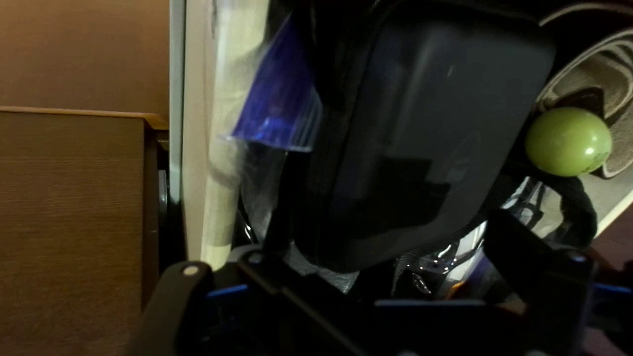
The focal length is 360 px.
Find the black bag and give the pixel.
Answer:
(445, 109)

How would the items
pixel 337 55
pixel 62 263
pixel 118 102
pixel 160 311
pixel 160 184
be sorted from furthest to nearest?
1. pixel 118 102
2. pixel 160 184
3. pixel 62 263
4. pixel 337 55
5. pixel 160 311

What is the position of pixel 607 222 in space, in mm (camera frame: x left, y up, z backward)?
(-218, -32, -274)

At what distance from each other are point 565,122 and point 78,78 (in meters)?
0.40

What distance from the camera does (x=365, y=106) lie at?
4.84 inches

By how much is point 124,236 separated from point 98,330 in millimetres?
62

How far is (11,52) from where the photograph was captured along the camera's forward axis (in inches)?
14.03

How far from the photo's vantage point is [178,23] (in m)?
0.18

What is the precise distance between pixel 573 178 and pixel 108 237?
0.917ft

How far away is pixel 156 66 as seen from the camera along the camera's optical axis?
0.40 m

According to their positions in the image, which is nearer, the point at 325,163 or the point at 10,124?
the point at 325,163

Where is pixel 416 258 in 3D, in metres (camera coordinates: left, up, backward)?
(-0.069, -0.055, -0.254)

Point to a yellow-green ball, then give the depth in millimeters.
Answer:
(568, 142), 187 millimeters

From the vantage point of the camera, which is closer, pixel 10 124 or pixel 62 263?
pixel 62 263

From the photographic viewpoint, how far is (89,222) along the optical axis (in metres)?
0.23

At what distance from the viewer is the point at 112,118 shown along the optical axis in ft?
1.05

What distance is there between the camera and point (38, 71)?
345 mm

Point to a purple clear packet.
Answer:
[279,98]

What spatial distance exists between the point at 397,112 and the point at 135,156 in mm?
237

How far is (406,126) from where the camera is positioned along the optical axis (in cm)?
12.9
